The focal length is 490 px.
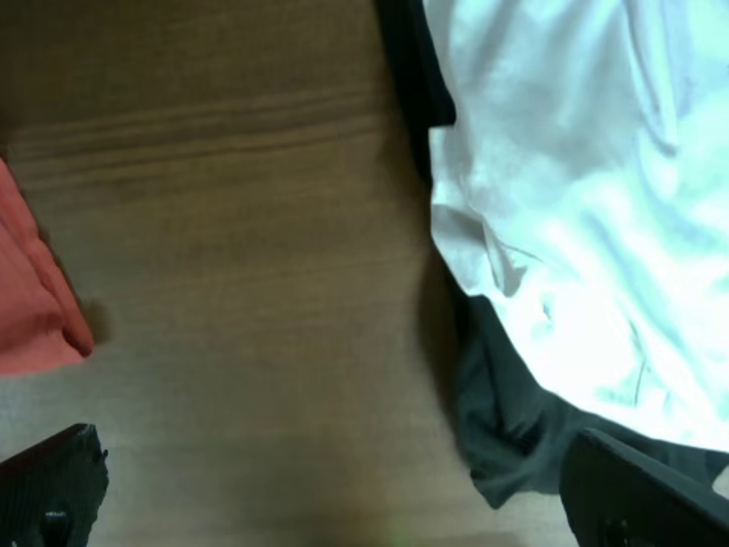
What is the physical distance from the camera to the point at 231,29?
248mm

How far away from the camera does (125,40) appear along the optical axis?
0.250 metres

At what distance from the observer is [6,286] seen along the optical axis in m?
0.293

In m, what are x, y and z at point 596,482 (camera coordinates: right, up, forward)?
(0.040, -0.036, 0.087)

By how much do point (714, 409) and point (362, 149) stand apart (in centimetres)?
23.3

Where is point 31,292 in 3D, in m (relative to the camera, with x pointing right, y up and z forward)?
(-0.209, -0.012, 0.294)

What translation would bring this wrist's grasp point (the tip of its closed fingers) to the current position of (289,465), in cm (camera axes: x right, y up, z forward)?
(-4.5, -9.5, 23.4)

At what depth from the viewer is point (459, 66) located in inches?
8.06

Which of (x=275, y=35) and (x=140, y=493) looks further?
(x=140, y=493)

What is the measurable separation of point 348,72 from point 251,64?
51 mm

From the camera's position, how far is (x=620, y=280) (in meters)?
0.219

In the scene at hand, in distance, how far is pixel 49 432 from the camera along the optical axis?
32.6cm

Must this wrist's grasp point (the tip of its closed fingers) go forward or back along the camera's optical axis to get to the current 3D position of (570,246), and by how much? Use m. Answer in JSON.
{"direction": "forward", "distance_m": 0.111}

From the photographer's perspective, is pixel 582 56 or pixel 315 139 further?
pixel 315 139

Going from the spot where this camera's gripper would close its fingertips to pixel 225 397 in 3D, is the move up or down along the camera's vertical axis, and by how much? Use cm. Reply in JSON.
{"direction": "down", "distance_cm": 4.6}

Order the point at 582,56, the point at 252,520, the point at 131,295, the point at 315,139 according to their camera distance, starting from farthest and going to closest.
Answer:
the point at 252,520, the point at 131,295, the point at 315,139, the point at 582,56

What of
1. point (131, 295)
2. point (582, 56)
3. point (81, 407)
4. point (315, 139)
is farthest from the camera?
point (81, 407)

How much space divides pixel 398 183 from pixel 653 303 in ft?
0.444

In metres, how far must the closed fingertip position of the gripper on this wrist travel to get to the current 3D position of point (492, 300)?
0.152

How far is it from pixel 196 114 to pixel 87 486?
0.219 meters

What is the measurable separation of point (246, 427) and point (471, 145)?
0.748 feet

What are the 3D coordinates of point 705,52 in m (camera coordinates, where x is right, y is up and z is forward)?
(0.142, 0.092, 0.213)

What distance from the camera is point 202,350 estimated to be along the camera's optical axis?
0.304m

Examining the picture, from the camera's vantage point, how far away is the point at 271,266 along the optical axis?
11.28 inches

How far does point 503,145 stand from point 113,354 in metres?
0.263

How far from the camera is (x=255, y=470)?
331 millimetres
